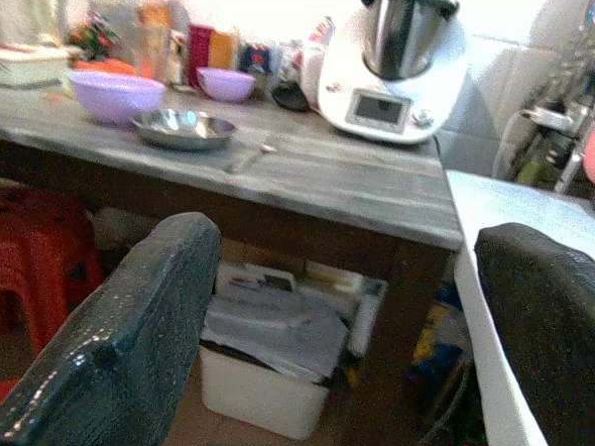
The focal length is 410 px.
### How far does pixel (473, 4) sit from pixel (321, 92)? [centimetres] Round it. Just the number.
45

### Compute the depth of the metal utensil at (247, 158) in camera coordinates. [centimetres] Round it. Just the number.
57

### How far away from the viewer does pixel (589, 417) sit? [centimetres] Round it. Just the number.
6

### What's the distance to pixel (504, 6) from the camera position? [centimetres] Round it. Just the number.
91

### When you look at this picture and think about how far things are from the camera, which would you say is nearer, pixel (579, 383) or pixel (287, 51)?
pixel (579, 383)

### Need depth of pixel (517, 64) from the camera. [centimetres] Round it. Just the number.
95

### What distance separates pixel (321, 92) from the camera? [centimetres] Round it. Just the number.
82

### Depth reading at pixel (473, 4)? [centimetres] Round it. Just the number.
93

